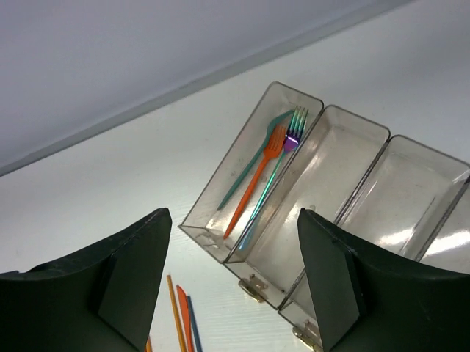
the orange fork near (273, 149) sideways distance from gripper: 6 cm to the right
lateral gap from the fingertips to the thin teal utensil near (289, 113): 8 cm to the right
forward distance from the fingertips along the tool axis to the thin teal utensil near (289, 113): 25 cm
